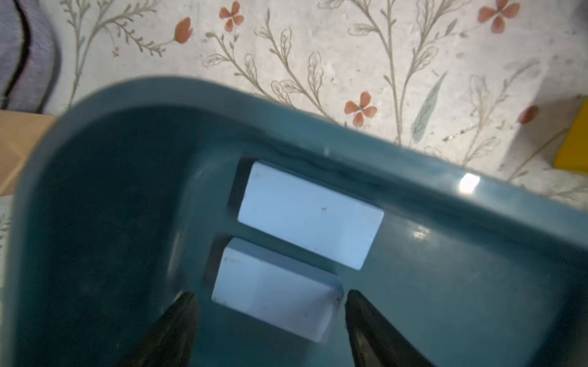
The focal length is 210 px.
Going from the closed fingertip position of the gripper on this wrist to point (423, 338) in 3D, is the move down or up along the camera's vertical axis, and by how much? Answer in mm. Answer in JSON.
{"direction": "down", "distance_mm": 23}

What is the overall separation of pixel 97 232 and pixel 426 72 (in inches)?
5.59

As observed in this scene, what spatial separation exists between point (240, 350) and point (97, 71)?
16.1 centimetres

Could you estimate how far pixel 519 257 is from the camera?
0.087 meters

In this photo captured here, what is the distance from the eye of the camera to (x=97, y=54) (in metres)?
0.103

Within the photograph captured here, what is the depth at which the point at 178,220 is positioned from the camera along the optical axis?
0.110 meters

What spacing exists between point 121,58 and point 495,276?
0.652 feet

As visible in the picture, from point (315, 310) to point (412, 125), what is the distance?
89 mm

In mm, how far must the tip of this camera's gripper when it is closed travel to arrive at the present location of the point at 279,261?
15

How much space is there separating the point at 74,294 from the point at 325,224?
9.8 centimetres

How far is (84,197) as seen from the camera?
0.067m

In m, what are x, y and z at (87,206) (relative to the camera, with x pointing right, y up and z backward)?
(-0.064, -0.008, -0.069)

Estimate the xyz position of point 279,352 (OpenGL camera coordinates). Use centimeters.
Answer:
(0.0, -9.0, -11.6)

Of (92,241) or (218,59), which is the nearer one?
(92,241)

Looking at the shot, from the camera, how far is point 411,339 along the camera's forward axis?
0.103 metres

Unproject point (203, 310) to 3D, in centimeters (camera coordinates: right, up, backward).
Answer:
(-4.4, -7.0, -11.8)

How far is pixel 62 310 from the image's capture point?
0.073 meters

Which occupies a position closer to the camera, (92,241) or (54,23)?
(92,241)

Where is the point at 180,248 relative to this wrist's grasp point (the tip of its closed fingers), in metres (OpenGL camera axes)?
(-0.055, 0.016, -0.019)

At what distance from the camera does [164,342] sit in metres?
0.063

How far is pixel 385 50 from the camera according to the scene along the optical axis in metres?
0.087

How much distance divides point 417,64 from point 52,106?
0.183 metres

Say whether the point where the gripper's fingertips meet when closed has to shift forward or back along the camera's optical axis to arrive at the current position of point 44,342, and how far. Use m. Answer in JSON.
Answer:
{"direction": "back", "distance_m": 0.025}

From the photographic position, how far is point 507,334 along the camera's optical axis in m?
0.095
